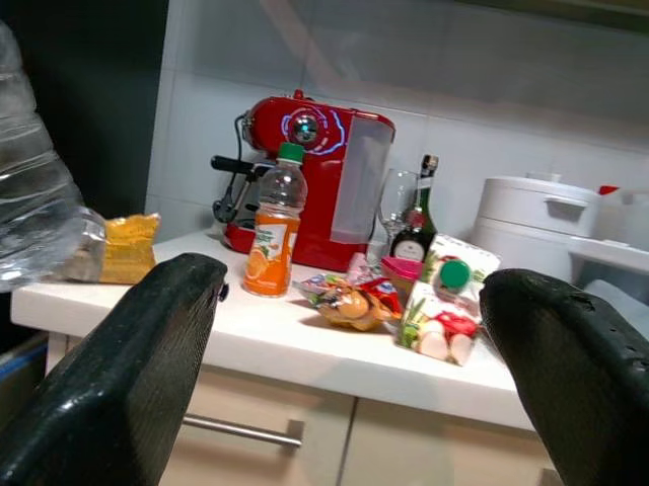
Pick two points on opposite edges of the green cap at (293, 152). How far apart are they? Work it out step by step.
Actual span ≈ 3.0 cm
Edges: (279, 149), (302, 155)
Span in the image = √((302 − 279)² + (155 − 149)²) = 24 px
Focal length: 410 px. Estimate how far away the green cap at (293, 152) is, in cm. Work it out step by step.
Depth = focal length × actual span ÷ span in the image = 410 × 3.0 ÷ 24 = 51.2 cm
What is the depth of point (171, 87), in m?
0.898
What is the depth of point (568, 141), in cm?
88.3
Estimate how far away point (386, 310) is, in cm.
42.3
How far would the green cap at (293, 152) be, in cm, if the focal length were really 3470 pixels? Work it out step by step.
Depth = focal length × actual span ÷ span in the image = 3470 × 3.0 ÷ 24 = 433.8 cm
